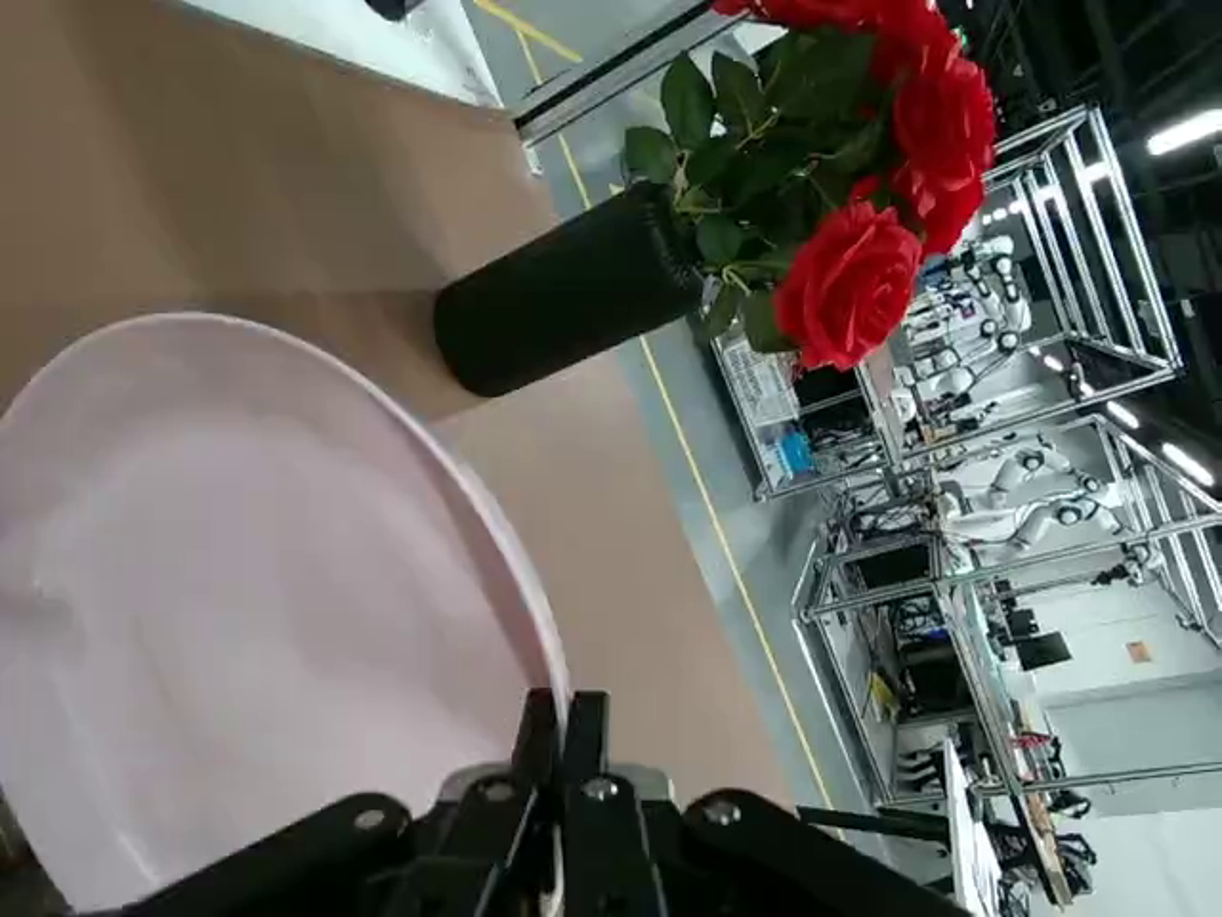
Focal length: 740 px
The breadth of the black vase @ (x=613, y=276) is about 0.089 metres.
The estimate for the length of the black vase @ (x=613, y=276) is 0.198 metres.
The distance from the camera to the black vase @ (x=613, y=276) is 0.495 metres.
